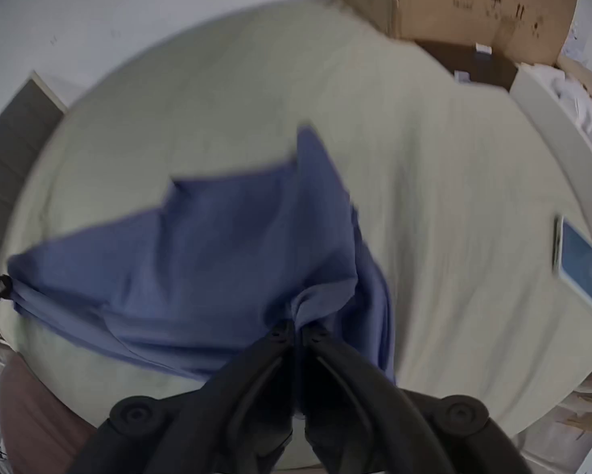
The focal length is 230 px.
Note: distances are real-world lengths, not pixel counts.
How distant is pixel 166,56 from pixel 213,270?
71cm.
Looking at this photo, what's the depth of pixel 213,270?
18cm.
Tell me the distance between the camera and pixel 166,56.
47cm.
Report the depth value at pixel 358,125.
22cm.
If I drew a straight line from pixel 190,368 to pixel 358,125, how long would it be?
29cm.
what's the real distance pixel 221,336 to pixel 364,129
24cm.
